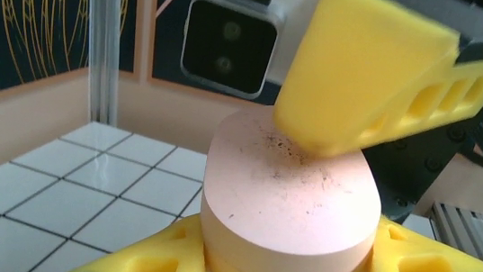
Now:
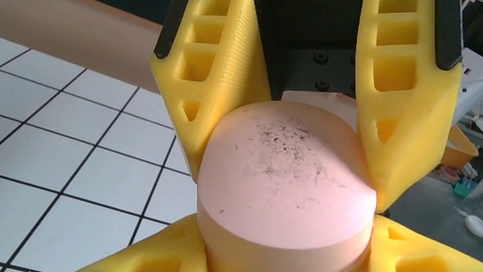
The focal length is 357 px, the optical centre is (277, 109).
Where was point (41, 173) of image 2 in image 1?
hidden
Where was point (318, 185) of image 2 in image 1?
moved
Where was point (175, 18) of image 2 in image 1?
moved
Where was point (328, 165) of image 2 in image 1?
moved
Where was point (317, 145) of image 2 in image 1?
moved
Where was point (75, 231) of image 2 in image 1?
out of view
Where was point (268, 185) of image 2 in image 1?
moved
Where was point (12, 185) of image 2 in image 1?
out of view
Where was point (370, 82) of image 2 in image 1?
moved
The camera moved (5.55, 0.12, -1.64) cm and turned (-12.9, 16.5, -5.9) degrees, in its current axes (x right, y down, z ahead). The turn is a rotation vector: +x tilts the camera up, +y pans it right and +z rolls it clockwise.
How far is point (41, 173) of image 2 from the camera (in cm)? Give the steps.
Match in image 1: hidden, so can't triangulate
Estimated depth ≈ 44.0 cm
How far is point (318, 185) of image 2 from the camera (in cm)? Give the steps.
Match in image 1: it moved, so can't triangulate
Estimated depth ≈ 7.3 cm
